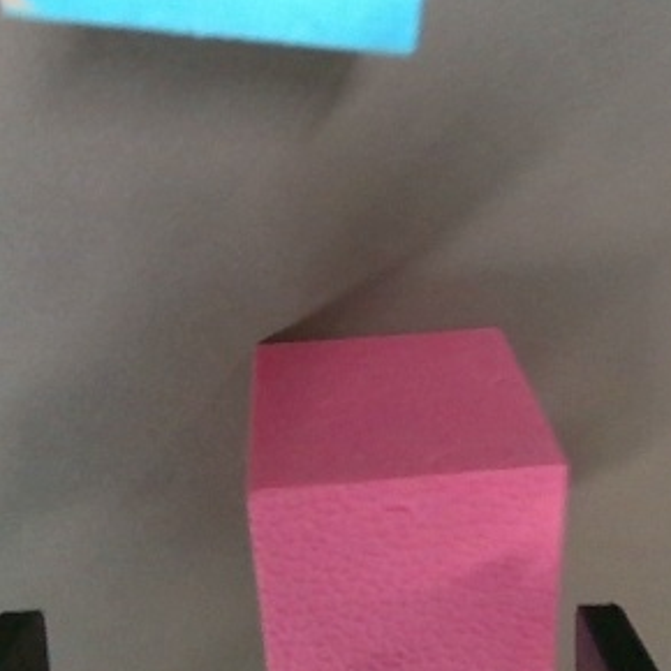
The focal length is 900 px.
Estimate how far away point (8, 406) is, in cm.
21.8
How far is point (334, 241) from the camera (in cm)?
20.8
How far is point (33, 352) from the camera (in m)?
0.213
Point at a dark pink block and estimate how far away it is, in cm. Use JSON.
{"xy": [406, 517], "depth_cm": 16.9}
